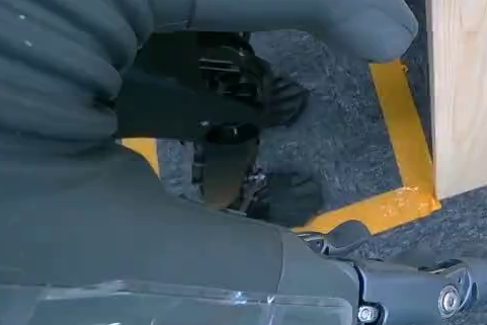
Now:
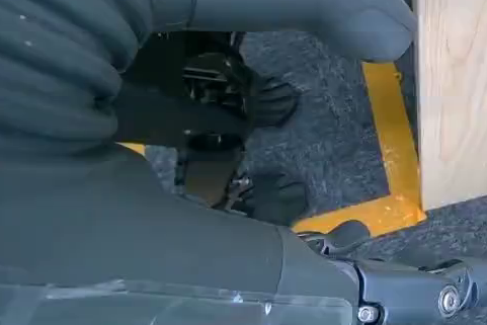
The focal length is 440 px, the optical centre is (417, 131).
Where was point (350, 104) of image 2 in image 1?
[358, 100]
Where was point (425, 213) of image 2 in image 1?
[440, 202]
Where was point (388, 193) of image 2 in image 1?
[401, 185]
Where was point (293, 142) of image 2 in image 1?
[303, 140]
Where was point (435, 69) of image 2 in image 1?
[449, 43]
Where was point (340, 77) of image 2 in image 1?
[347, 73]
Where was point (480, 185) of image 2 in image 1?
out of view
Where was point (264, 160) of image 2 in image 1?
[277, 159]
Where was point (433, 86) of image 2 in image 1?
[447, 62]
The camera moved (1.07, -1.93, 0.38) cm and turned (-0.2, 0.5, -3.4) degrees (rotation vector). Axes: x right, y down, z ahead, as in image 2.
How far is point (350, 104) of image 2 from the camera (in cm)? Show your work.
Match in image 1: (358, 100)
Lens distortion: small
Corrected for the turn = (358, 100) rotated by (0.2, -0.5, 3.4) degrees = (356, 95)
Parallax in y = 95 - 104 = -9 px, too small to triangulate
Depth ≈ 83.7 cm
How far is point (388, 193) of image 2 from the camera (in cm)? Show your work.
Match in image 1: (401, 185)
Lens distortion: small
Corrected for the turn = (401, 185) rotated by (0.2, -0.5, 3.4) degrees = (394, 182)
Parallax in y = 182 - 193 = -11 px
Pixels from centre = 182 - 131 = 51 px
Depth = (focal length * move down - pixels from centre * move ahead) / parallax = (440 * (-1.93) - 51 * 0.38) / (-11) = (-849.2 - 19.38) / (-11) = -868.58 / (-11) = 79.0 cm
